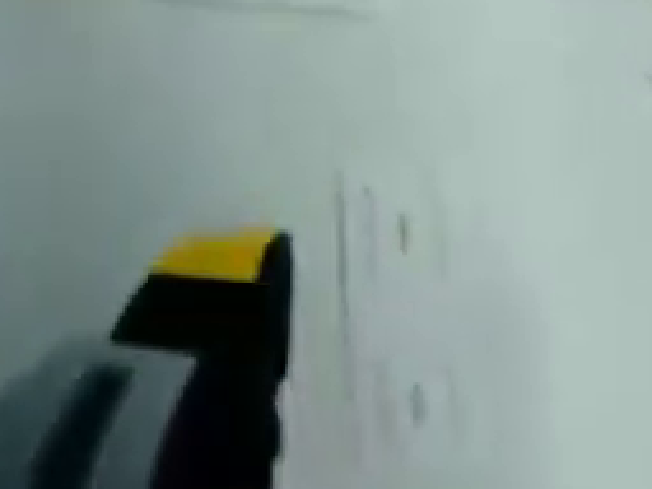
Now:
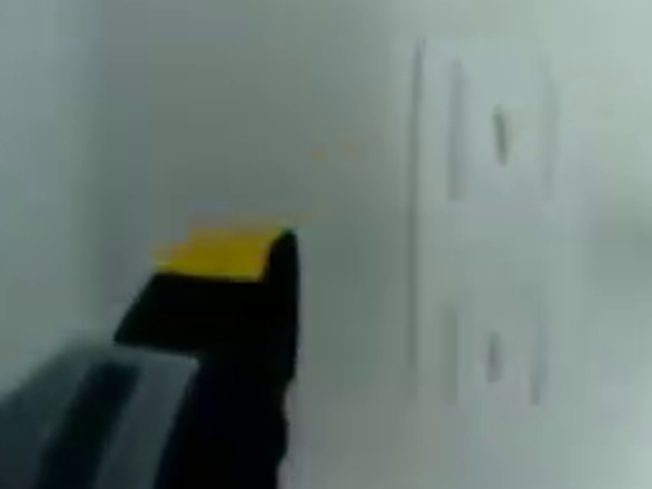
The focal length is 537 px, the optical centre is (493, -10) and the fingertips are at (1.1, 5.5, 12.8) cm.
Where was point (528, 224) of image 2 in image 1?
[432, 300]
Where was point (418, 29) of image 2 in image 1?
[335, 161]
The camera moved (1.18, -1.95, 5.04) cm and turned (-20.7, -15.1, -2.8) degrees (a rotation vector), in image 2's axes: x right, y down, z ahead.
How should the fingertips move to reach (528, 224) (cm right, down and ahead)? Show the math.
Match in image 1: (432, 300)
Lens distortion: too large to triangulate
Depth ≈ 12.4 cm
Right of the camera ≈ 0.9 cm
Down from the camera ≈ 5.8 cm
From the fingertips = (right, down, depth) − fingertips = (0.9, 5.8, 12.4) − (1.1, 5.5, 12.8) = (-0.2, 0.3, -0.4) cm
Would the fingertips close on that exact spot? yes
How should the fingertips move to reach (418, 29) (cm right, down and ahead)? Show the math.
Match in image 1: (335, 161)
Lens distortion: too large to triangulate
Depth ≈ 13.4 cm
Right of the camera = (x − centre x) × depth / focal length = (418 − 493) × 13.4 / 537 = -1.9 cm
Down from the camera = (y − centre y) × depth / focal length = (29 − (-10)) × 13.4 / 537 = 1.0 cm
From the fingertips = (right, down, depth) − fingertips = (-1.9, 1.0, 13.4) − (1.1, 5.5, 12.8) = (-3.0, -4.5, 0.6) cm
Would the fingertips close on that exact spot? no
